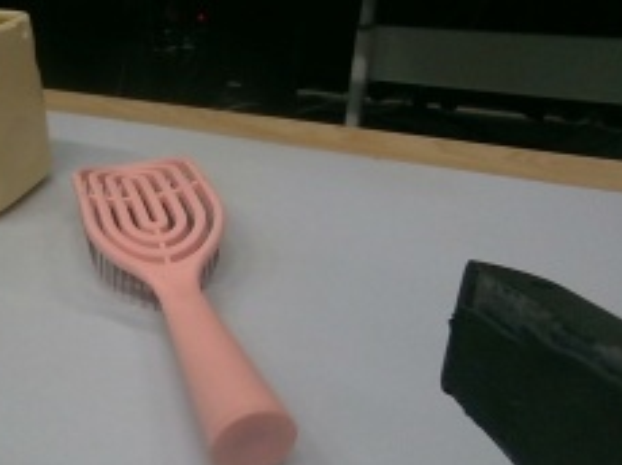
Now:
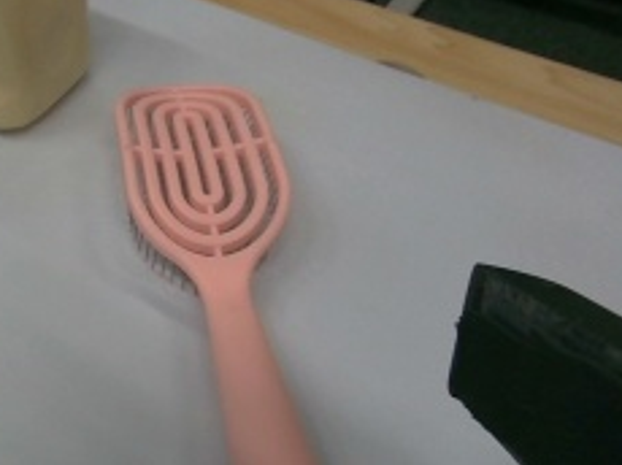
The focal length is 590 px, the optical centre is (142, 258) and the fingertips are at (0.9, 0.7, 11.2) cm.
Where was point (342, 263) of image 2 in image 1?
[282, 273]
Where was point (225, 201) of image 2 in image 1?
[170, 225]
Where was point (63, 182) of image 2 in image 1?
[33, 247]
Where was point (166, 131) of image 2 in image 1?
[116, 187]
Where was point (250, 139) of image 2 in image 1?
[186, 183]
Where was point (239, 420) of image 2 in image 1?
[197, 365]
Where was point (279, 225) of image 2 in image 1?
[218, 235]
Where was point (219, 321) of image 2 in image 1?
[173, 308]
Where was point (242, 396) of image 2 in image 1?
[198, 350]
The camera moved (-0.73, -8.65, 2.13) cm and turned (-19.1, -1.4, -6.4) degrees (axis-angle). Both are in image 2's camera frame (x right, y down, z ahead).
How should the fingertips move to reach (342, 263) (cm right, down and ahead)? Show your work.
Same point in image 1: (282, 273)
Lens distortion: small
Corrected for the turn = (282, 273) rotated by (19.1, 1.4, 6.4) degrees = (313, 88)
Parallax in y = 88 - 263 = -175 px
Pixels from centre = 88 - 258 = -170 px
Depth = (focal length * move down - pixels from centre * move ahead) / parallax = (590 * (-8.65) - (-170) * 2.13) / (-175) = (-5103.5 - (-362.1)) / (-175) = -4741.4 / (-175) = 27.1 cm
Right of the camera = (x - centre x) * depth / focal length = (342 - 142) * 27.1 / 590 = 9.2 cm
Down from the camera = (y - centre y) * depth / focal length = (263 - 258) * 27.1 / 590 = 0.2 cm
From the fingertips = (right, down, depth) - fingertips = (9.2, 0.2, 27.1) - (0.9, 0.7, 11.2) = (8.3, -0.5, 15.9) cm
Would closing now pinch that exact spot? no
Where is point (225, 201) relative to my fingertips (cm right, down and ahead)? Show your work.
Same point in image 1: (170, 225)
Lens distortion: small
Corrected for the turn = (170, 225) rotated by (19.1, 1.4, 6.4) degrees = (203, 21)
Parallax in y = 21 - 201 = -180 px
Pixels from centre = 21 - 258 = -237 px
Depth = (focal length * move down - pixels from centre * move ahead) / parallax = (590 * (-8.65) - (-237) * 2.13) / (-180) = (-5103.5 - (-504.81)) / (-180) = -4598.69 / (-180) = 25.5 cm
Right of the camera = (x - centre x) * depth / focal length = (225 - 142) * 25.5 / 590 = 3.6 cm
Down from the camera = (y - centre y) * depth / focal length = (201 - 258) * 25.5 / 590 = -2.5 cm
From the fingertips = (right, down, depth) - fingertips = (3.6, -2.5, 25.5) - (0.9, 0.7, 11.2) = (2.7, -3.2, 14.3) cm
Would closing now pinch that exact spot? no
